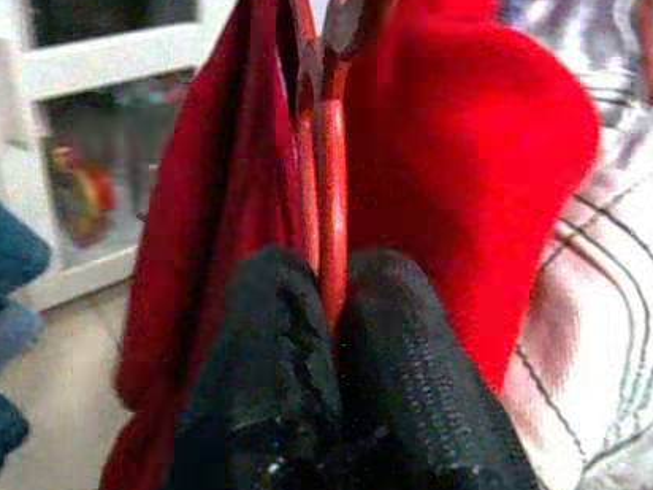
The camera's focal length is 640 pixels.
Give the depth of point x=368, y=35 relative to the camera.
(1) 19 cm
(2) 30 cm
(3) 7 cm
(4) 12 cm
(3) 7 cm
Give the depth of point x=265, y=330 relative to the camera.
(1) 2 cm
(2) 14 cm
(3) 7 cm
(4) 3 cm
(3) 7 cm
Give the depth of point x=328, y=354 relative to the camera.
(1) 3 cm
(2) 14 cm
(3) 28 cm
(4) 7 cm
(4) 7 cm
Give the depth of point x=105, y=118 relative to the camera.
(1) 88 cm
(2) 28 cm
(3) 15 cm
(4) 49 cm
(1) 88 cm
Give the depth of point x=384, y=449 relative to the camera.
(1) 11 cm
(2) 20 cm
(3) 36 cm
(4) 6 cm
(4) 6 cm
